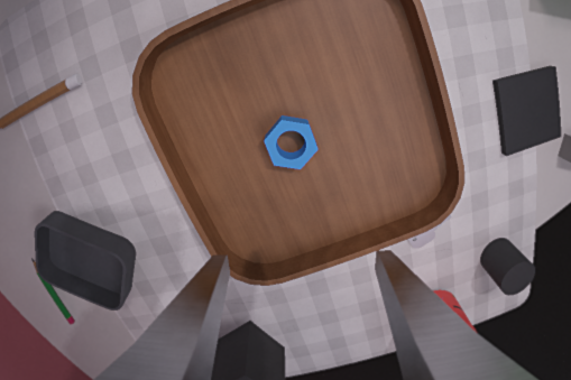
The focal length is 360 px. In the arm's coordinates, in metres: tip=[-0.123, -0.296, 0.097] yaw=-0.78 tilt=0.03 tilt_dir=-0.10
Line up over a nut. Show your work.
Nut: pixel (286, 156)
Going straight down, the gripper lands at: (293, 142)
Gap right in the picture ≈ -0.005 m
Gap up in the picture ≈ -0.006 m
Picture right, in the arm's axes = (cos(yaw), sin(yaw)) = (cos(-0.78), sin(-0.78)) = (0.711, -0.703)
Picture up, in the arm's axes = (-sin(yaw), cos(yaw)) = (0.703, 0.711)
Move = gap right · picture right + gap up · picture up = -0.005 · (0.711, -0.703) + (-0.006) · (0.703, 0.711) = (-0.008, -0.001) m
New position = tip + move = (-0.123, -0.296) + (-0.008, -0.001) = (-0.131, -0.297) m
Distance to move = √((-0.008)² + (-0.001)²) = 0.008 m
Lined up to begin with (within 0.02 m)? 0.008 < 0.02, so yes
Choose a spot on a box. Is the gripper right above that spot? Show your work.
Box: pixel (247, 373)
Going straight down, the gripper lands at: (293, 142)
Gap right in the picture ≈ -0.046 m
Gap up in the picture ≈ -0.172 m
Picture right, in the arm's axes = (cos(yaw), sin(yaw)) = (cos(-0.78), sin(-0.78)) = (0.711, -0.703)
Picture up, in the arm's axes = (-sin(yaw), cos(yaw)) = (0.703, 0.711)
Move = gap right · picture right + gap up · picture up = -0.046 · (0.711, -0.703) + (-0.172) · (0.703, 0.711) = (-0.154, -0.090) m
New position = tip + move = (-0.123, -0.296) + (-0.154, -0.090) = (-0.277, -0.386) m
Distance to move = √((-0.154)² + (-0.090)²) = 0.178 m
Lined up (within 0.02 m)? 0.178 ≥ 0.02, so no
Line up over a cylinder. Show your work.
Cylinder: pixel (507, 266)
Going straight down, the gripper lands at: (293, 142)
Gap right in the picture ≈ 0.178 m
Gap up in the picture ≈ -0.103 m
Picture right, in the arm's axes = (cos(yaw), sin(yaw)) = (cos(-0.78), sin(-0.78)) = (0.711, -0.703)
Picture up, in the arm's axes = (-sin(yaw), cos(yaw)) = (0.703, 0.711)
Move = gap right · picture right + gap up · picture up = 0.178 · (0.711, -0.703) + (-0.103) · (0.703, 0.711) = (0.054, -0.198) m
New position = tip + move = (-0.123, -0.296) + (0.054, -0.198) = (-0.069, -0.494) m
Distance to move = √(0.054² + (-0.198)²) = 0.205 m
Lined up to begin with (within 0.02 m)? 0.205 ≥ 0.02, so no
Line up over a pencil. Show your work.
Pencil: pixel (38, 101)
Going straight down, the gripper lands at: (293, 142)
Gap right in the picture ≈ -0.204 m
Gap up in the picture ≈ 0.047 m
Picture right, in the arm's axes = (cos(yaw), sin(yaw)) = (cos(-0.78), sin(-0.78)) = (0.711, -0.703)
Picture up, in the arm's axes = (-sin(yaw), cos(yaw)) = (0.703, 0.711)
Move = gap right · picture right + gap up · picture up = -0.204 · (0.711, -0.703) + 0.047 · (0.703, 0.711) = (-0.112, 0.177) m
New position = tip + move = (-0.123, -0.296) + (-0.112, 0.177) = (-0.235, -0.119) m
Distance to move = √((-0.112)² + 0.177²) = 0.209 m
Lined up to begin with (within 0.02 m)? 0.209 ≥ 0.02, so no
